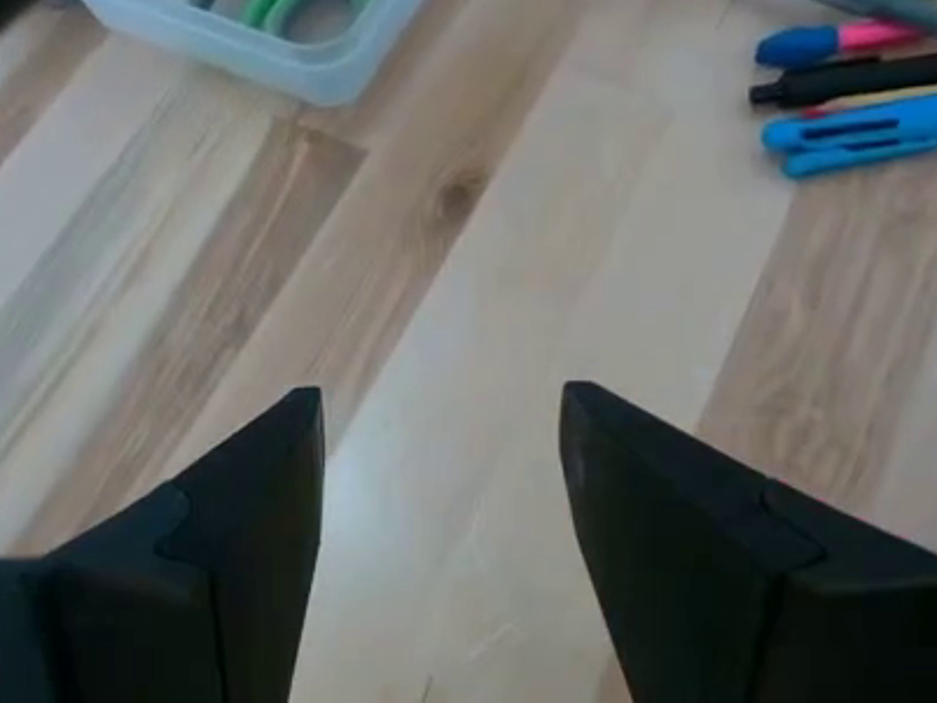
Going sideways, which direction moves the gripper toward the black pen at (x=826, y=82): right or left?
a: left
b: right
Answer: b
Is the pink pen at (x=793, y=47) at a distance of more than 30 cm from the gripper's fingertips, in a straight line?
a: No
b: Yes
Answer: a
